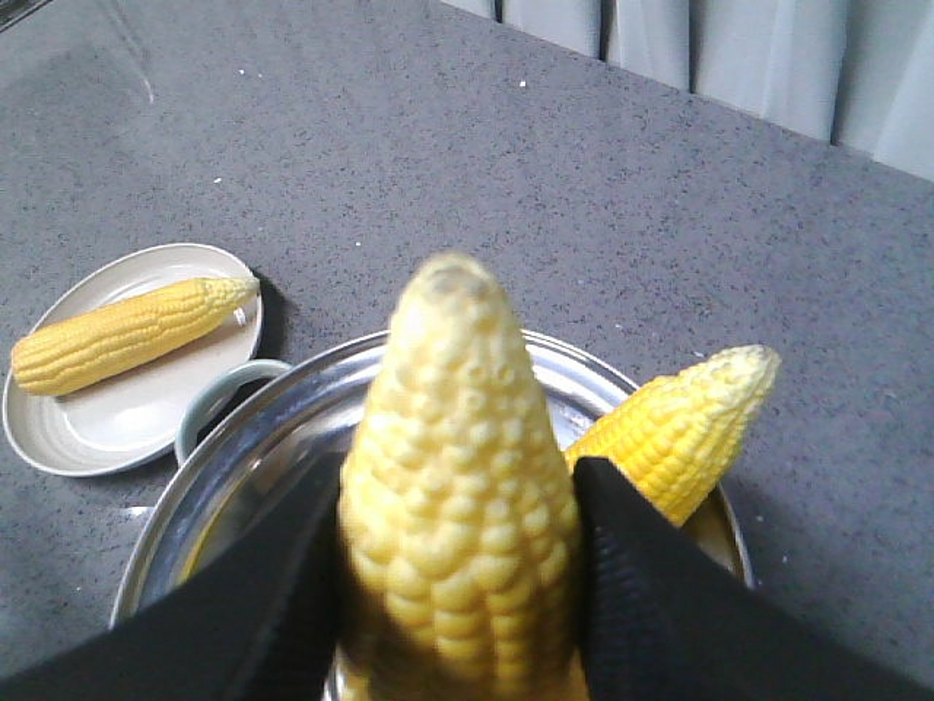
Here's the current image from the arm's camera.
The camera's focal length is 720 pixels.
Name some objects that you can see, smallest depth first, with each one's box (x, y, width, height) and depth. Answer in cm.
1. silver metal pot: [111, 332, 642, 293]; 32.4 cm
2. white plate: [3, 242, 260, 234]; 50.9 cm

